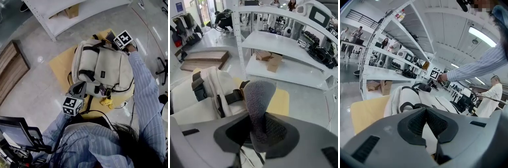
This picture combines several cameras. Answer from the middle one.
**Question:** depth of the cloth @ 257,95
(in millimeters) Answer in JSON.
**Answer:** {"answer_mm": 99}

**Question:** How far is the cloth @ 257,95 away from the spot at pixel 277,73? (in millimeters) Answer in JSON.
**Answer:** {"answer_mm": 1027}

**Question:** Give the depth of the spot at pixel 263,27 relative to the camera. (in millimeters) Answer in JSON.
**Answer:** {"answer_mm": 1960}

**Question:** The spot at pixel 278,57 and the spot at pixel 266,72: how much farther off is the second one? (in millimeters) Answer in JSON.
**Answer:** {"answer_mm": 297}

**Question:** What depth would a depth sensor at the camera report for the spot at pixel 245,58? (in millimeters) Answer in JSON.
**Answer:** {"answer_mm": 1435}

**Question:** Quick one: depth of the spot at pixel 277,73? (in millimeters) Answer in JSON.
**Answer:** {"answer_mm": 1017}

